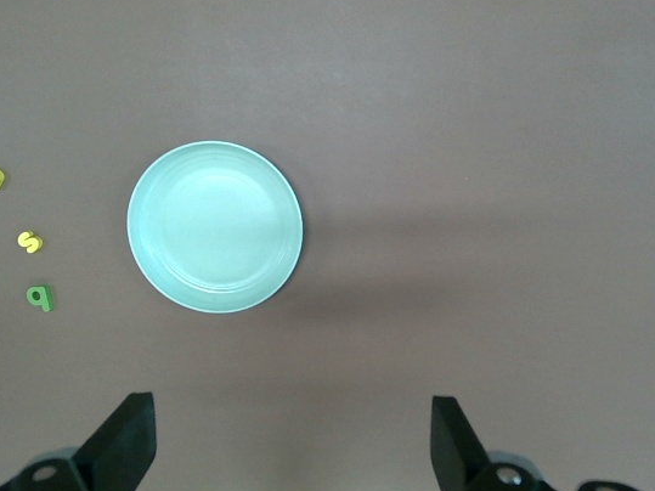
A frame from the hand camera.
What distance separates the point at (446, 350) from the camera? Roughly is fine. 58 centimeters
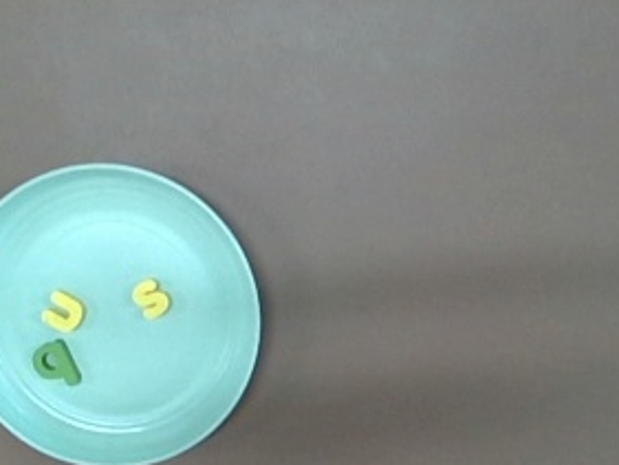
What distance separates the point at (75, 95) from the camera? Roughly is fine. 55 centimeters
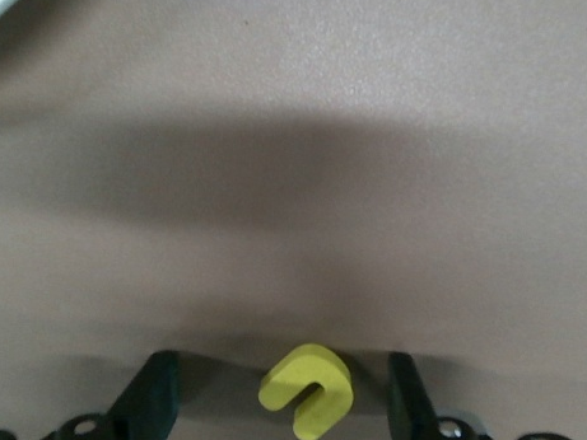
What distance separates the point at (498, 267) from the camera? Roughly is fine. 14 centimeters
